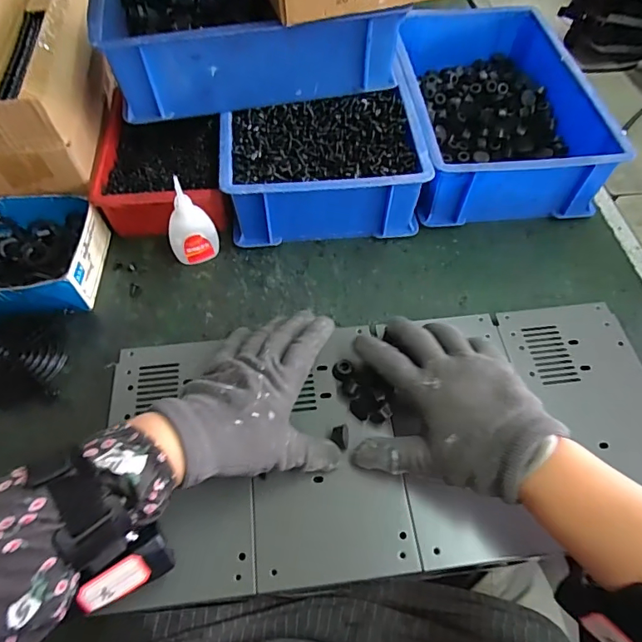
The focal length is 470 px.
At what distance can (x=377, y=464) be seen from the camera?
1.140 ft

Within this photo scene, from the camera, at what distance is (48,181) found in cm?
46.0

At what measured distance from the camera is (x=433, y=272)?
19.00 inches

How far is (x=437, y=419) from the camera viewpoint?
1.089 feet

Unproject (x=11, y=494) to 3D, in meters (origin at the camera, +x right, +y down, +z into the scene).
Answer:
(-0.163, 0.091, 0.247)

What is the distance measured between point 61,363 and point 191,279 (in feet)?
0.463

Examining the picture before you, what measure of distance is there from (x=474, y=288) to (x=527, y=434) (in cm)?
20.1

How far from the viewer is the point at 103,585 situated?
11.00 inches

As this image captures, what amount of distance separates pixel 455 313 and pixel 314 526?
235 mm

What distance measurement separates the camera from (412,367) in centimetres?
35.6

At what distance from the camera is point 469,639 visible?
48.6 centimetres

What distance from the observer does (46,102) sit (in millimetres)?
445

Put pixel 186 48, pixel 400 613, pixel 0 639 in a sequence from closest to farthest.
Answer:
pixel 0 639, pixel 186 48, pixel 400 613

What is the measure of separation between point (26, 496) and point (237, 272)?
0.930 feet

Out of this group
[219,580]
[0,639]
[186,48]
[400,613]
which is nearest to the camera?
[0,639]

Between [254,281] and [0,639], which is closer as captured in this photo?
[0,639]

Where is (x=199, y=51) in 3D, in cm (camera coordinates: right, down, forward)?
(-11.2, -24.8, 43.2)

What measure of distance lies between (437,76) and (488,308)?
0.332 metres

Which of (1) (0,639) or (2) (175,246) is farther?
(2) (175,246)

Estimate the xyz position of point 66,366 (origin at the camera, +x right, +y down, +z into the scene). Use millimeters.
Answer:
(-226, 40, 418)

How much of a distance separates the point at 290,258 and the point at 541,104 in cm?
37.4

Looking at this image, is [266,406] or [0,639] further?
[266,406]

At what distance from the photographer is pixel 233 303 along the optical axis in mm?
461
